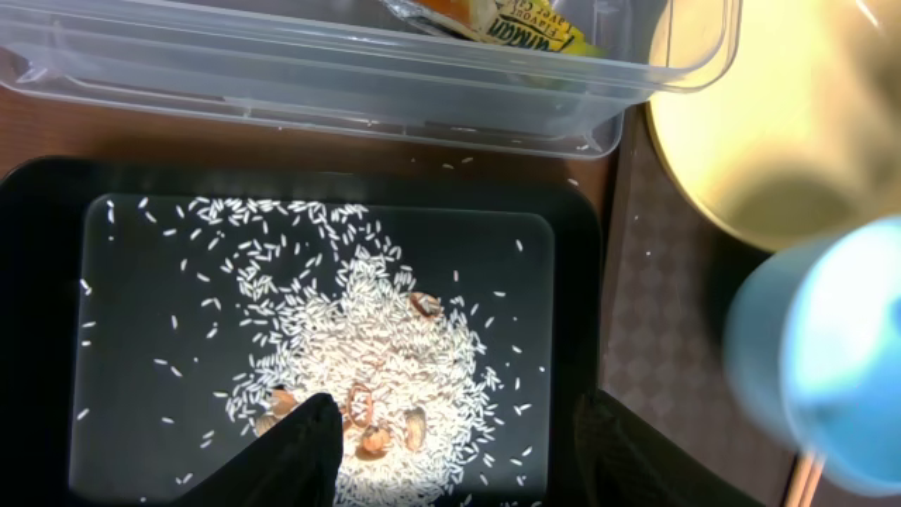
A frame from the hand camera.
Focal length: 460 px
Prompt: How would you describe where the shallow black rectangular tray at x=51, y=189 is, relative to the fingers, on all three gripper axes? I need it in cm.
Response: left 18.5, then up 0.8, then forward 12.9

